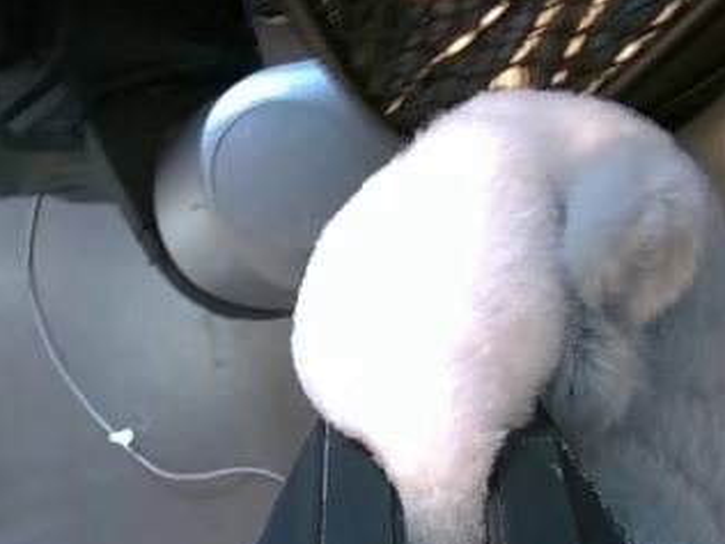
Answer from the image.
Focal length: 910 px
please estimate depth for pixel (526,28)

12.7 cm

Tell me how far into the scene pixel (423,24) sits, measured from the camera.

13.6 cm

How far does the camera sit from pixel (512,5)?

12.8 cm

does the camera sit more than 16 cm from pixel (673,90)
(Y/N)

N

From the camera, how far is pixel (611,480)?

10.1 cm

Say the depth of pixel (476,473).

9.2 cm

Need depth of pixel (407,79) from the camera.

13.9 cm

